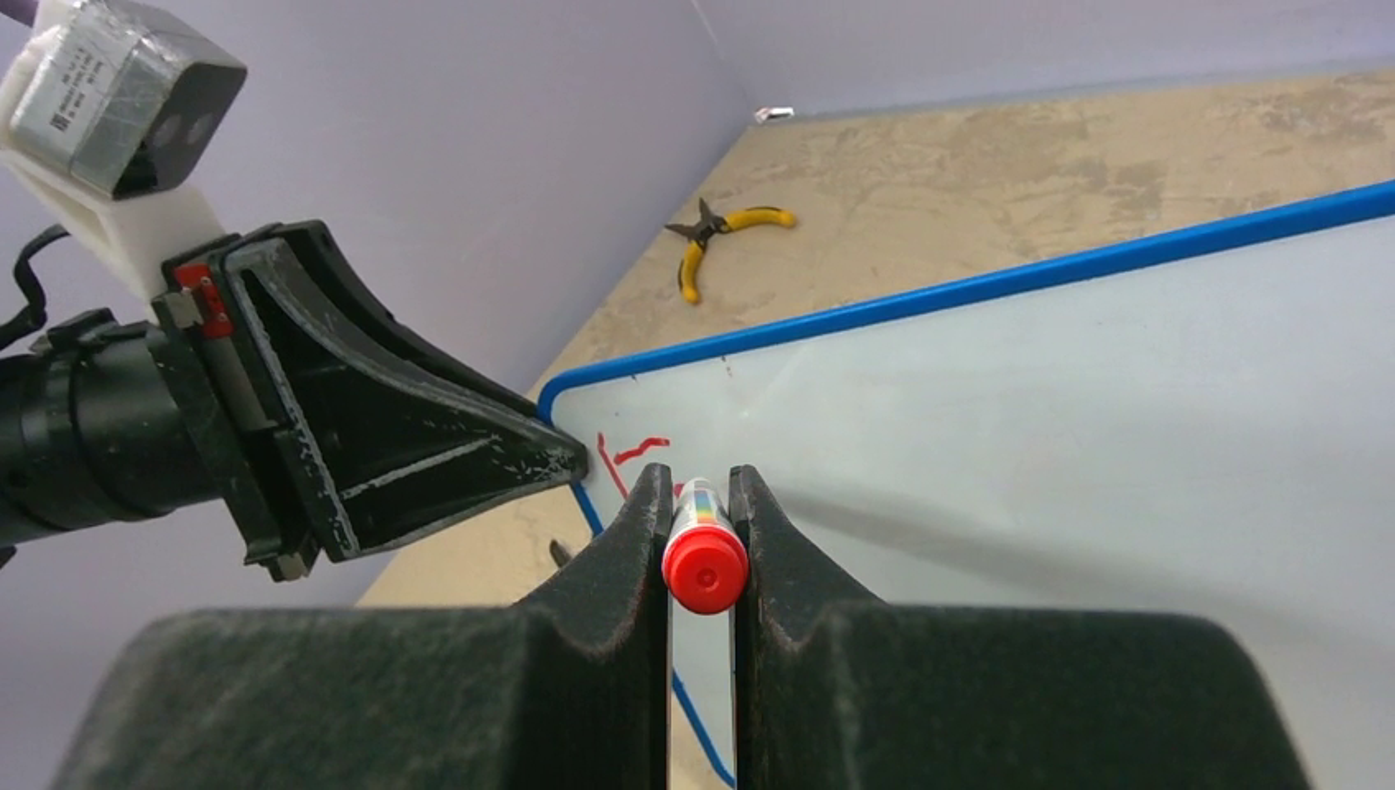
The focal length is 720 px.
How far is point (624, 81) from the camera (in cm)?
68.8
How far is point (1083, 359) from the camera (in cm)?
16.7
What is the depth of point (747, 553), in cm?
10.5
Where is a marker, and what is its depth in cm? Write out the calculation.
Pixel: (704, 552)
Opposite edges: (662, 567), (734, 532)
Apparent size = sqrt((734 - 662)^2 + (567 - 532)^2) = 80 px
Real size ≈ 1.1 cm
Distance from the camera = focal length * real size / apparent size = 720 * 1.1 / 80 = 9.9 cm
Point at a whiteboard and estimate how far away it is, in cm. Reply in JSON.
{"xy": [1083, 432], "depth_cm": 17.5}
